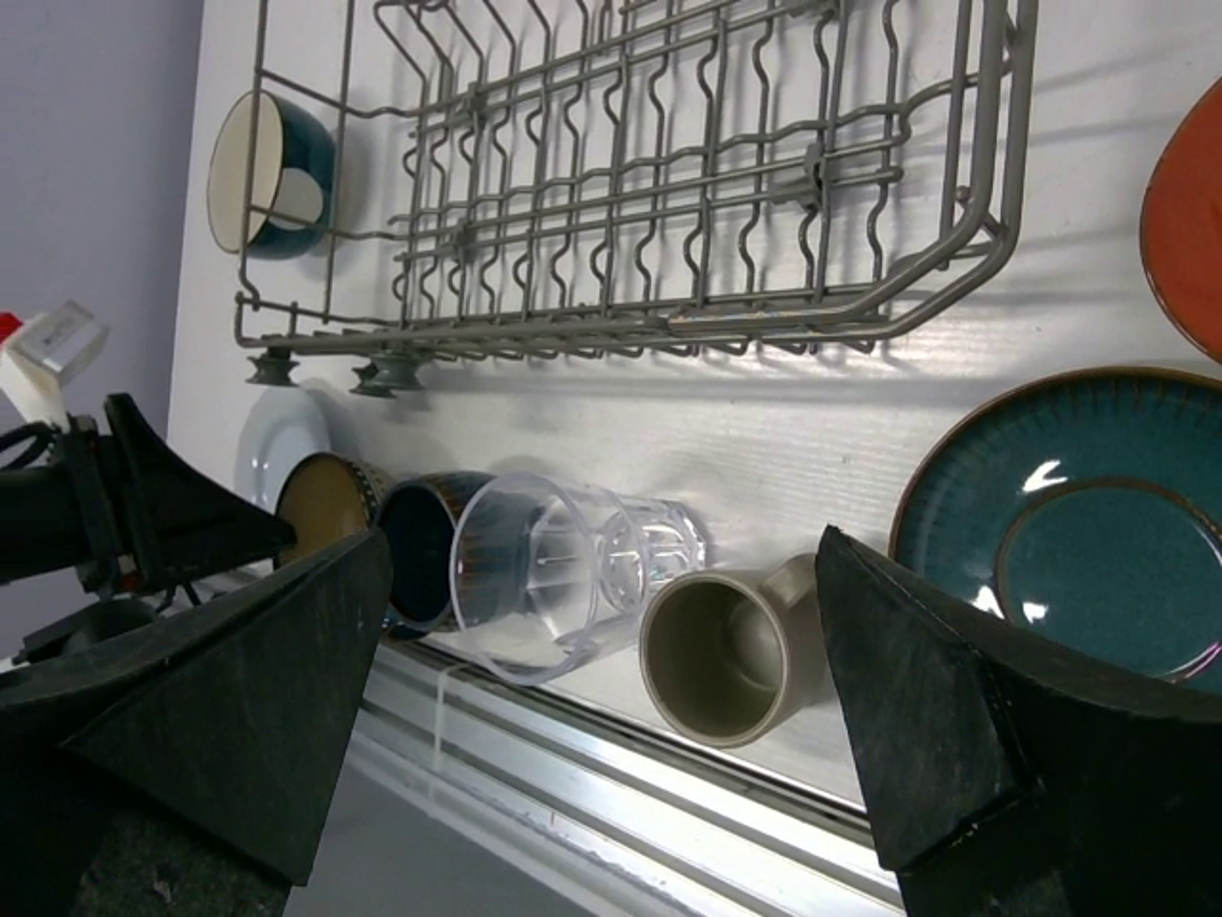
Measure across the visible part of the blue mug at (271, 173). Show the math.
True size ≈ 10.5 cm
Endpoints: (263, 256), (279, 99)
Size in the image = sqrt((279 - 263)^2 + (256 - 99)^2) = 158 px
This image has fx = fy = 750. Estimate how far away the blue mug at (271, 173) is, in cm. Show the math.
Distance from the camera = focal length * true size / size in the image = 750 * 10.5 / 158 = 49.8 cm
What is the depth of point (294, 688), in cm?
10.8
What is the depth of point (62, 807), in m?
0.065
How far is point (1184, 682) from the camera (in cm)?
23.1
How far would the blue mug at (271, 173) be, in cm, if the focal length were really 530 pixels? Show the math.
Distance from the camera = focal length * true size / size in the image = 530 * 10.5 / 158 = 35.2 cm
